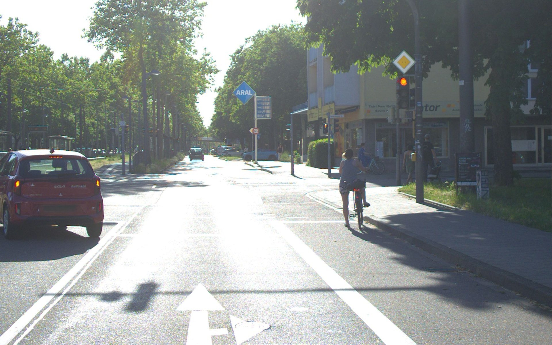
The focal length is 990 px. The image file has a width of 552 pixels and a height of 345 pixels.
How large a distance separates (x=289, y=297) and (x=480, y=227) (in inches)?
295

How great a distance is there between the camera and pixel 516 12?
24909 millimetres

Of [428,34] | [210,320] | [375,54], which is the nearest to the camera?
[210,320]

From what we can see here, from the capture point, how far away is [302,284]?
11.3 m

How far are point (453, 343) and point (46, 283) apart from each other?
16.9ft

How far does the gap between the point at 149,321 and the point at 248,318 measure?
913 millimetres

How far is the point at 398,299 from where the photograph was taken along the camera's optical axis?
10225 mm

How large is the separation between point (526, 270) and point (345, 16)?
15933 millimetres

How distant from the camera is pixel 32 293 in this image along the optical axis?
10.5 metres

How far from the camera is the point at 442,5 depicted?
27.5 metres

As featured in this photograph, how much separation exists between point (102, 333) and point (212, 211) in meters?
14.9

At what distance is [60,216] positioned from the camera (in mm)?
16153

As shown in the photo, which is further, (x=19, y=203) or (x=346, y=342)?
(x=19, y=203)

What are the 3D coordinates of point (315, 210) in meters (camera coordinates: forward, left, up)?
(23.43, -0.99, -0.98)

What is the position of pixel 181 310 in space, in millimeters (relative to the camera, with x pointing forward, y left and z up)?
(9449, 888, -1352)

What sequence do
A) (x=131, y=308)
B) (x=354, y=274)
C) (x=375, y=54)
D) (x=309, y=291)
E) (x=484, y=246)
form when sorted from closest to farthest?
1. (x=131, y=308)
2. (x=309, y=291)
3. (x=354, y=274)
4. (x=484, y=246)
5. (x=375, y=54)

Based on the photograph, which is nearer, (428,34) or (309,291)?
(309,291)

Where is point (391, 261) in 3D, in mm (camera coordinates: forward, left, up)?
(13636, -1625, -1276)

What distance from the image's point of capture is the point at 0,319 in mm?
8851

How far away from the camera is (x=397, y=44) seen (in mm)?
26536

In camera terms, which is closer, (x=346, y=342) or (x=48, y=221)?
(x=346, y=342)

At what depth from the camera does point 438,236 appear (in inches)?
634

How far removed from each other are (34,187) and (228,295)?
6672 mm
